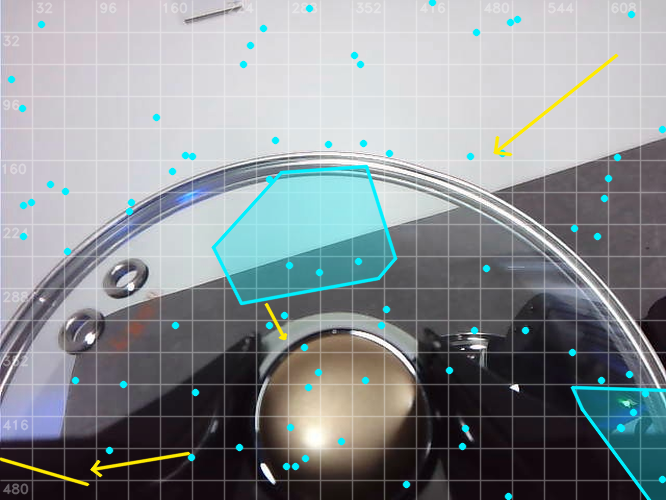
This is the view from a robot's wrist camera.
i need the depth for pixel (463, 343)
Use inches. approximately 20.0 inches
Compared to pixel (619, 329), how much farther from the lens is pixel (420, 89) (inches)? approximately 26.2 inches
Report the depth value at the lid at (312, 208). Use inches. approximately 37.8 inches
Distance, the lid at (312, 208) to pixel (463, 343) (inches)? approximately 20.6 inches
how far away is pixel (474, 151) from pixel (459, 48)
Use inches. approximately 8.5 inches
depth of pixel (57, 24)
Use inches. approximately 28.2 inches
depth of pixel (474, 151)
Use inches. approximately 38.9 inches
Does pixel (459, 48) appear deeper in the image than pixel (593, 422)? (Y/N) Y
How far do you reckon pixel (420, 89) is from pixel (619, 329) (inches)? approximately 29.3 inches
